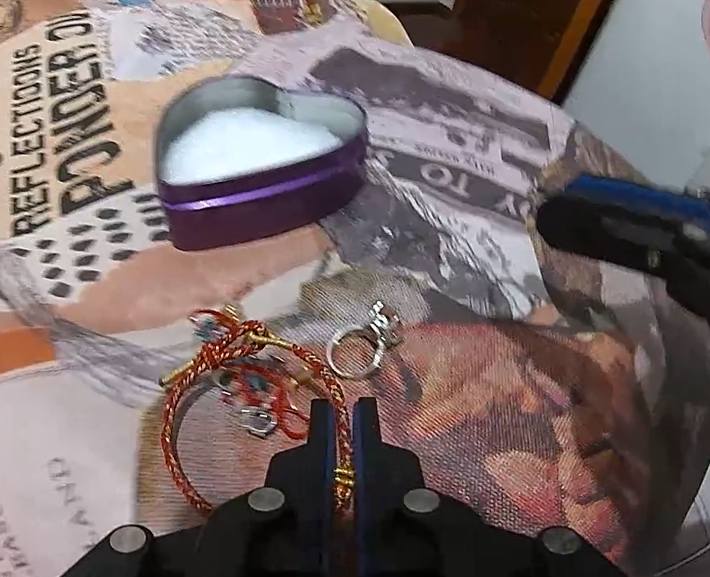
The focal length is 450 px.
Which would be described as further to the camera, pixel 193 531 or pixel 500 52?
pixel 500 52

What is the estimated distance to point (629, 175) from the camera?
285 millimetres

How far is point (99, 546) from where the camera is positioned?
0.060 m

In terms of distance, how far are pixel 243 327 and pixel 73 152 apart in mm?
169

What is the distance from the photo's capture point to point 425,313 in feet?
0.575

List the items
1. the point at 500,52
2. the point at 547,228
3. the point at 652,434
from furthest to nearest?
the point at 500,52
the point at 652,434
the point at 547,228

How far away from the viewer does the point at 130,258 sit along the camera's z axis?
0.173 m

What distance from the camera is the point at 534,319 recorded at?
178 millimetres

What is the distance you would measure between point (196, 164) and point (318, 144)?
2.23 inches

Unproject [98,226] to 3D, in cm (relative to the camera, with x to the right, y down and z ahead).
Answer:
(-12.0, -3.0, 18.4)

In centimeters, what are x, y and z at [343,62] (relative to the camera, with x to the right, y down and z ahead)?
(-0.8, -16.4, 29.6)

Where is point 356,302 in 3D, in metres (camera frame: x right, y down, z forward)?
(0.000, 0.005, 0.175)

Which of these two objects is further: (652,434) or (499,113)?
(499,113)

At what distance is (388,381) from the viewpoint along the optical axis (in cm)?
15.4

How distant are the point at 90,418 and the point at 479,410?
0.128m

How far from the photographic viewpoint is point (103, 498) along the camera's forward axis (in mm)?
99

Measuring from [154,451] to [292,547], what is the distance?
0.066m

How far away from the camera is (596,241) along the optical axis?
0.111 meters

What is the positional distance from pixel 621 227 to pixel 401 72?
0.243 m

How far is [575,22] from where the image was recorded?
0.935 metres

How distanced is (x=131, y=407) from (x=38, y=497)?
0.141ft

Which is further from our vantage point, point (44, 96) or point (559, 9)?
point (559, 9)

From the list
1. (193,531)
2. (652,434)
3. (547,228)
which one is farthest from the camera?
(652,434)
